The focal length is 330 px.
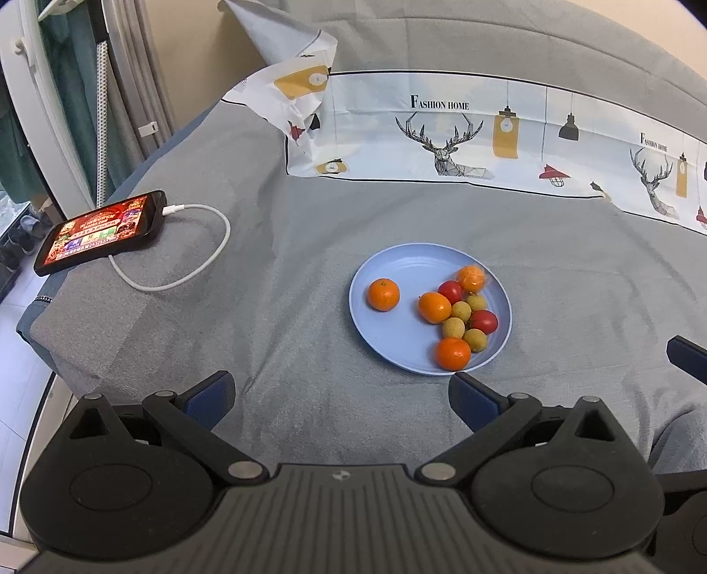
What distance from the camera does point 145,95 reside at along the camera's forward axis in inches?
26.52

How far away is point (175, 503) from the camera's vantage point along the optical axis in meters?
0.046

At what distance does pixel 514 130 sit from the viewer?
59.1cm

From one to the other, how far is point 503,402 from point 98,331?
268 millimetres

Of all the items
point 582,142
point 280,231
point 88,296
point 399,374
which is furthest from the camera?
point 582,142

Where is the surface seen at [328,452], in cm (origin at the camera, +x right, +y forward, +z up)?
(-1.6, 29.1, -15.1)

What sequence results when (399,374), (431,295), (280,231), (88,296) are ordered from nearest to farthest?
(88,296) → (399,374) → (431,295) → (280,231)

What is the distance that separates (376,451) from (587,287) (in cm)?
39.2

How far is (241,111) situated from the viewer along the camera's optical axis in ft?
1.484

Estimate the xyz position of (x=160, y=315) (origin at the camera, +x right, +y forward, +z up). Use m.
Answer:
(-0.154, 0.244, -0.016)

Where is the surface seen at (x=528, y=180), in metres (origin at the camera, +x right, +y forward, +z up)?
(0.382, 0.576, 0.239)

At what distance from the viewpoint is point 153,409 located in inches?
3.13

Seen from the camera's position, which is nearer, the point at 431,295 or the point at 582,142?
the point at 431,295

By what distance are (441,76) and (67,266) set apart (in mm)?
706

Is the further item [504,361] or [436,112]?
[436,112]

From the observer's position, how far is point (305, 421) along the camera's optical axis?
0.310 m

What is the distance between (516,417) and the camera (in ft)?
0.259

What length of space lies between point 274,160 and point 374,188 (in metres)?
0.186

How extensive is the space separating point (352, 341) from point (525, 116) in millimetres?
622

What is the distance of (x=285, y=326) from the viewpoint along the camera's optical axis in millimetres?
381

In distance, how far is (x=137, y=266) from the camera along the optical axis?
0.807 ft

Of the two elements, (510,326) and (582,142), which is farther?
(582,142)

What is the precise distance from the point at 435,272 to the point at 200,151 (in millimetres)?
351
